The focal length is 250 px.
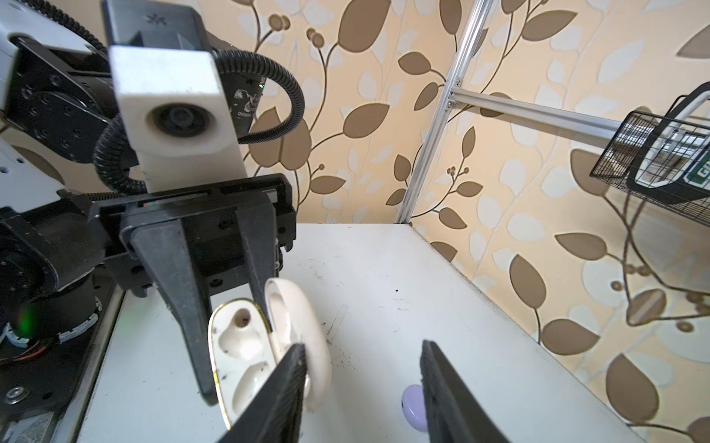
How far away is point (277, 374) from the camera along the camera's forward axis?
0.07 m

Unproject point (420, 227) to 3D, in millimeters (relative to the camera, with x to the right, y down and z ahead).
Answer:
(199, 40, 878)

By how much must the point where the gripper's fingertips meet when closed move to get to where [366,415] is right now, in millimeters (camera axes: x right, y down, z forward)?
(3, 188, 222)

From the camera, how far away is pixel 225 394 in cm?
9.6

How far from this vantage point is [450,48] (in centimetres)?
72.4

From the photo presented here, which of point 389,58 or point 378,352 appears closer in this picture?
point 378,352

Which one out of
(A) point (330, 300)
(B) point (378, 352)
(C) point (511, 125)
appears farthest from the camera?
(C) point (511, 125)

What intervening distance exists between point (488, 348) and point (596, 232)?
0.30m

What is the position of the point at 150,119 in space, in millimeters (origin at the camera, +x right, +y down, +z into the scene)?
(-75, -31, 87)

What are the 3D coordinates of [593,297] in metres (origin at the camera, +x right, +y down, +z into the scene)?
(0.449, 0.152, 0.489)

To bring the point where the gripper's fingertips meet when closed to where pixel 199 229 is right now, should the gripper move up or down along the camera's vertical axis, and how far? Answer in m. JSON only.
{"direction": "up", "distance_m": 0.043}

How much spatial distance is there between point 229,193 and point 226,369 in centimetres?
9.5

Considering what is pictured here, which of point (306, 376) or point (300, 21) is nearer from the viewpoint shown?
point (306, 376)

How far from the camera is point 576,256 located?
51.3cm

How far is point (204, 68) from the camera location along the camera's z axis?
9.0 centimetres

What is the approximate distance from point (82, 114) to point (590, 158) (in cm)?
72.6

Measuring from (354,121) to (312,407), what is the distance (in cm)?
67.3

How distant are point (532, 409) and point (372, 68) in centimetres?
73.2

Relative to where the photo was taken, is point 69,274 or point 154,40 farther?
point 69,274

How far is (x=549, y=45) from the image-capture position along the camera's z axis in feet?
1.87

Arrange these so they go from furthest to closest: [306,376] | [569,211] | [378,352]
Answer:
[569,211]
[378,352]
[306,376]

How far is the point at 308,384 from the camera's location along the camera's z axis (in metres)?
0.08

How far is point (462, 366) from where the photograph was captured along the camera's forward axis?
1.392 feet

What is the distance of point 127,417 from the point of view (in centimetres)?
25.1

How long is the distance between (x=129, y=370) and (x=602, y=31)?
0.92 meters

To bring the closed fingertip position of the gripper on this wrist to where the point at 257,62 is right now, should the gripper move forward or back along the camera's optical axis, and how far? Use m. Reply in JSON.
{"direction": "forward", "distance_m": 0.038}

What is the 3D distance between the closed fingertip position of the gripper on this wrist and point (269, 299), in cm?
5.0
